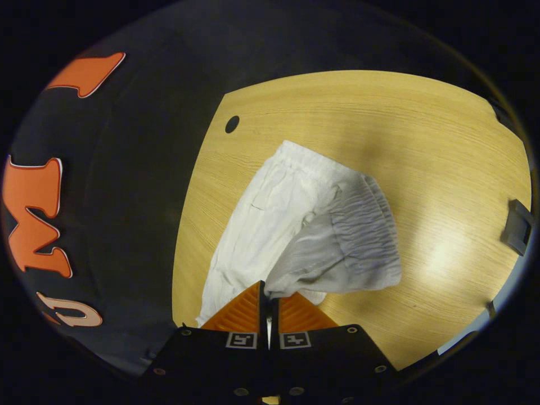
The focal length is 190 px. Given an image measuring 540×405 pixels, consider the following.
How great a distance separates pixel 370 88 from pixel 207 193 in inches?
17.20

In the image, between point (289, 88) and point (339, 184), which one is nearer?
point (339, 184)

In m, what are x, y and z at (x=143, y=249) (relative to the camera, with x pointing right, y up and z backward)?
(-0.407, -0.169, -0.457)

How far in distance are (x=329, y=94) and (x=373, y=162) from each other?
16.7 cm

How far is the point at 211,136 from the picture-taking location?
48.6 cm

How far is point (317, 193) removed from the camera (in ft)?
0.745

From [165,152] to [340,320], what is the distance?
58.2 centimetres

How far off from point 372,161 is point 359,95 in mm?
136

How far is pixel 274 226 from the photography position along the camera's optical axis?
265 millimetres

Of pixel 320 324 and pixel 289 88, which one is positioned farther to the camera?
pixel 289 88

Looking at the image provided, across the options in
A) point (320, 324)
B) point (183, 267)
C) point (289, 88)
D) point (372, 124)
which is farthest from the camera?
point (183, 267)

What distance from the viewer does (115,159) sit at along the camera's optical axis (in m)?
0.327

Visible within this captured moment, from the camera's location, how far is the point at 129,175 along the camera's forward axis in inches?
14.85

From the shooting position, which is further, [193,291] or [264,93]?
[193,291]

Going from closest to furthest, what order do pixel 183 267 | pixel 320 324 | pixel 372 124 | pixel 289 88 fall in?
pixel 320 324 → pixel 372 124 → pixel 289 88 → pixel 183 267

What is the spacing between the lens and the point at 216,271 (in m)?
0.344

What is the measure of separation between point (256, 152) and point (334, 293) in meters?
0.302

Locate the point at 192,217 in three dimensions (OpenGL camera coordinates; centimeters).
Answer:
(-21.8, -4.7, -47.5)

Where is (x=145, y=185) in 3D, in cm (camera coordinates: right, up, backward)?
(-35.2, 5.8, -42.5)

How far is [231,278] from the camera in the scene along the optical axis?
1.009ft

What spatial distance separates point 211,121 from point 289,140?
366 millimetres

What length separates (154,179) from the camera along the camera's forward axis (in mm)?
441

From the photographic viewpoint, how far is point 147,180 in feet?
1.390
